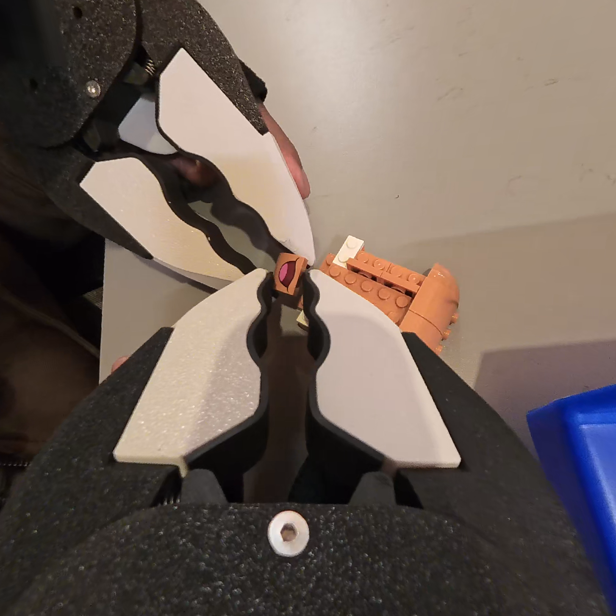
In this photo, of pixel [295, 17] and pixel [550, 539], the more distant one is pixel [295, 17].
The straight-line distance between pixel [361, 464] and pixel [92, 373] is 225 mm.
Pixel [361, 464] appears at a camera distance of 69 mm.
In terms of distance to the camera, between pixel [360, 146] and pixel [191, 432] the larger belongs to pixel [360, 146].
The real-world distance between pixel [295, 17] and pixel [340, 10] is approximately 35 mm.
